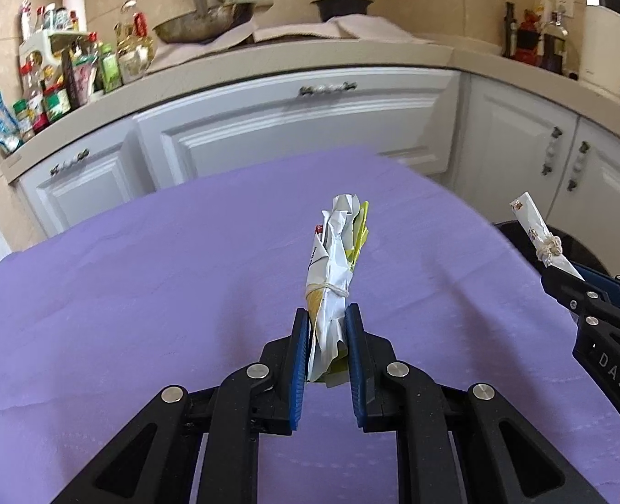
Prompt: Checking: how far is the spot at (427, 174) from my camera right now?
Response: approximately 74.4 cm

Prompt: Checking: how far is the spot at (449, 319) from my camera right now?
Response: approximately 17.9 cm

Prompt: Checking: how far is the spot at (557, 178) from my camera right now?
Response: approximately 42.1 cm

Prompt: Checking: how far is the spot at (314, 315) from my camera right now?
Response: approximately 11.0 cm

